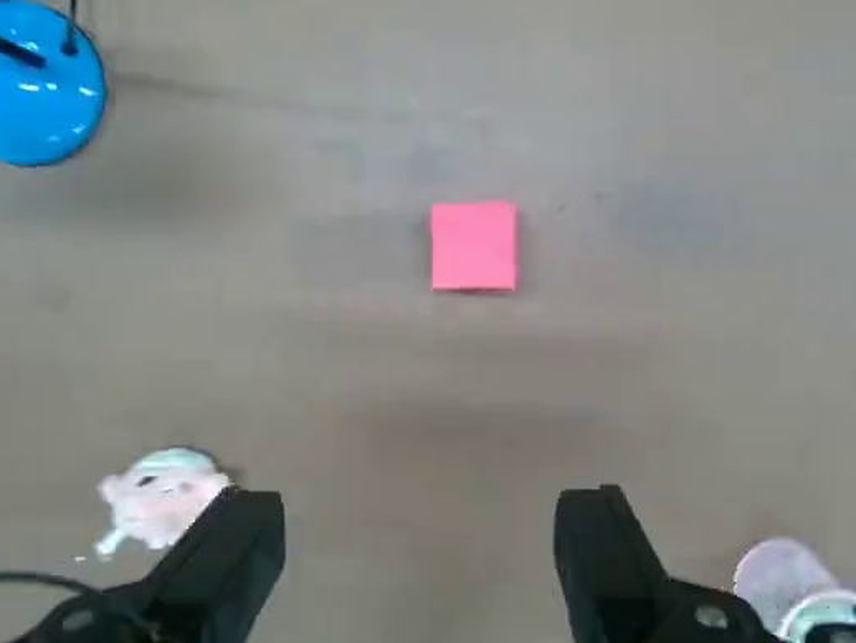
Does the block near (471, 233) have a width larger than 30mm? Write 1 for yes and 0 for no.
1
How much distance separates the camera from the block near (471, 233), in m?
The block near (471, 233) sits about 0.465m away.
